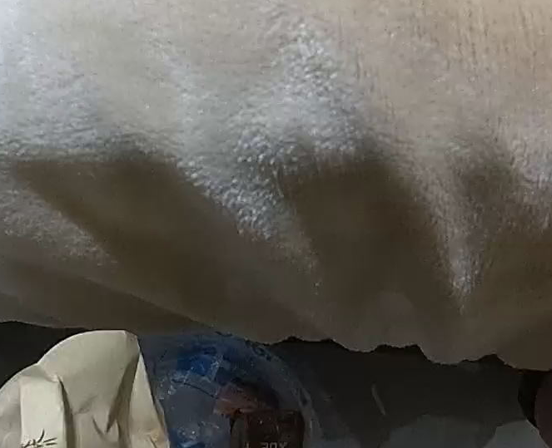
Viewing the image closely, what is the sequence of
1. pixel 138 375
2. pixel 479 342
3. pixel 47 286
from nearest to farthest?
1. pixel 138 375
2. pixel 47 286
3. pixel 479 342

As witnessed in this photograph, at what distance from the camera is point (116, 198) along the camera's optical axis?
108 mm

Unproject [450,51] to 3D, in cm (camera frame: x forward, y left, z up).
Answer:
(8.5, -3.3, 3.2)

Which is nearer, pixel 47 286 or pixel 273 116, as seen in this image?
pixel 273 116

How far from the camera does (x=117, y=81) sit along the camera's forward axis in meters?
0.091

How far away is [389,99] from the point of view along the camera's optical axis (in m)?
0.088

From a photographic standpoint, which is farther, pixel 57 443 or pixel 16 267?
pixel 16 267

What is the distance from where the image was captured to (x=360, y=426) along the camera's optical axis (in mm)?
487

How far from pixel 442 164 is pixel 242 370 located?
43.1cm

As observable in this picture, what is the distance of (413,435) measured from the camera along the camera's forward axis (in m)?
0.481

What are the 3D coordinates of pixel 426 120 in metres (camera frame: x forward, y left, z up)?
(0.090, -0.028, 0.019)

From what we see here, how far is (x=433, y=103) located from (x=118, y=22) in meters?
0.059

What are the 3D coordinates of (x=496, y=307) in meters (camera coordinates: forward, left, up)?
(0.133, -0.063, -0.019)

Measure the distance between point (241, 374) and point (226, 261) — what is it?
0.390 metres

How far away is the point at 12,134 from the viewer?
3.76 inches

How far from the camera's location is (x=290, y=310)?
155mm

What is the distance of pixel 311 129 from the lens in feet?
0.303

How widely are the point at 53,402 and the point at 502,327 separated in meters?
0.129

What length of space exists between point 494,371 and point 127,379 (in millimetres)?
488

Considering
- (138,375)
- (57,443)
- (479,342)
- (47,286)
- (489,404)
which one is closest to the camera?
(57,443)

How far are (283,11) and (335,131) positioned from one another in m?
0.023

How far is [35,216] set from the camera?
0.112m

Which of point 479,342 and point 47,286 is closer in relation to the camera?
point 47,286
